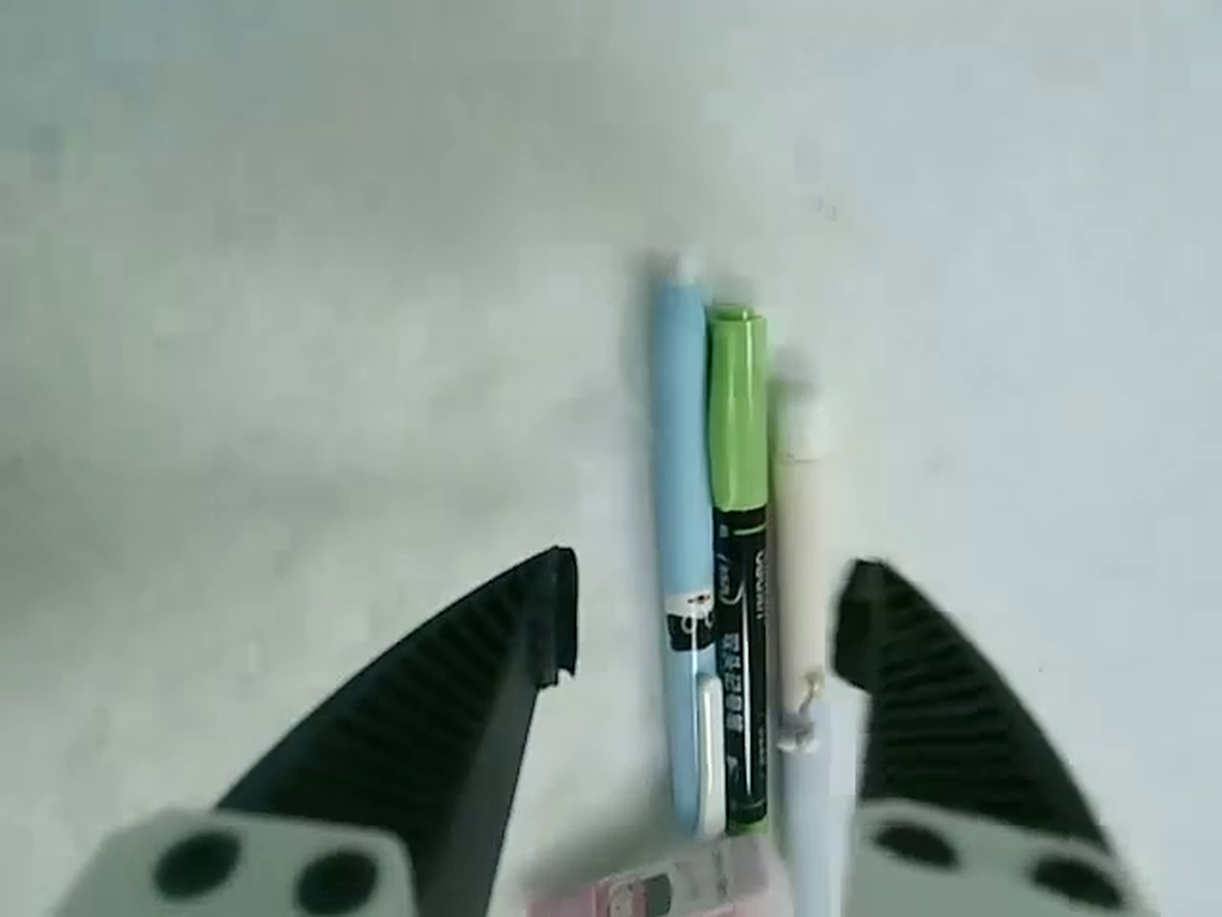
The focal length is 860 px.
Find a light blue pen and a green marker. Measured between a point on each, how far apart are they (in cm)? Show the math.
Light blue pen: pixel (680, 335), depth ≈ 17.2 cm
Green marker: pixel (739, 342), depth ≈ 17.1 cm
Offset across the image ≈ 1.2 cm
Depth offset = 17.2 − 17.1 = 0.1 cm
Straight-line distance = √(offset across the image² + depth offset²) = √(1.2² + 0.1²) = 1.2 cm
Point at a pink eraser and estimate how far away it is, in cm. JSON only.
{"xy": [732, 877], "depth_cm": 19.1}
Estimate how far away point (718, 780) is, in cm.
19.6
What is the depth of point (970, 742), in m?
0.090
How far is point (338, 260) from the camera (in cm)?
16.7
